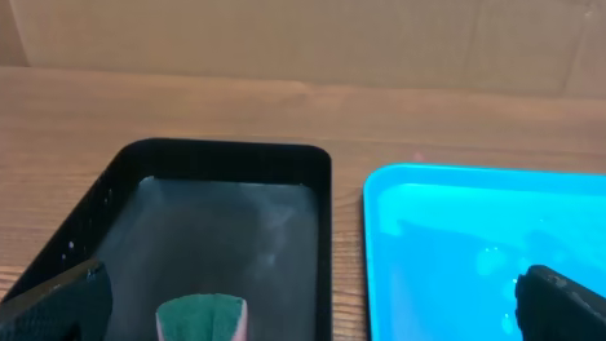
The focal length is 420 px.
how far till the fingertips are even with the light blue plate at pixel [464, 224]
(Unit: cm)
21.9 cm along the approach axis.
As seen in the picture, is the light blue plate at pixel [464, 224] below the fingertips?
No.
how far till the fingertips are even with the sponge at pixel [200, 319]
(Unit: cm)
9.6 cm along the approach axis.
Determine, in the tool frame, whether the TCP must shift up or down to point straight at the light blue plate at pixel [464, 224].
You'd move down.
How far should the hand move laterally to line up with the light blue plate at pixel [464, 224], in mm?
Close to 128 mm right.
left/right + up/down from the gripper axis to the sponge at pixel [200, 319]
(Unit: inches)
Shift 2.5 in left and 5.0 in down.
